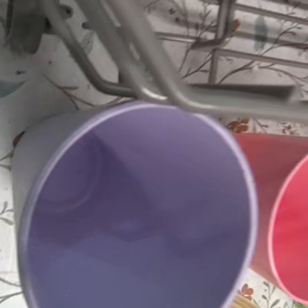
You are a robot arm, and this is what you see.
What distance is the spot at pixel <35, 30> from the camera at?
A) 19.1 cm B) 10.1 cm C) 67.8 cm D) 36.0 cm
A) 19.1 cm
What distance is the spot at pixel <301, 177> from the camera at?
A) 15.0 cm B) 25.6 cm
B) 25.6 cm
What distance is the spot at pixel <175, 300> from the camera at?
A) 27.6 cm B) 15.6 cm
B) 15.6 cm
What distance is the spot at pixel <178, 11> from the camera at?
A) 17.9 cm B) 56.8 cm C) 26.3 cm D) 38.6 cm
C) 26.3 cm
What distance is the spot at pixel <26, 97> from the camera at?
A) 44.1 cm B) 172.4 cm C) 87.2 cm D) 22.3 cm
D) 22.3 cm
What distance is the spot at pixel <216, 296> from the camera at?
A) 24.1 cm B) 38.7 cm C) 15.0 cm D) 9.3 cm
C) 15.0 cm
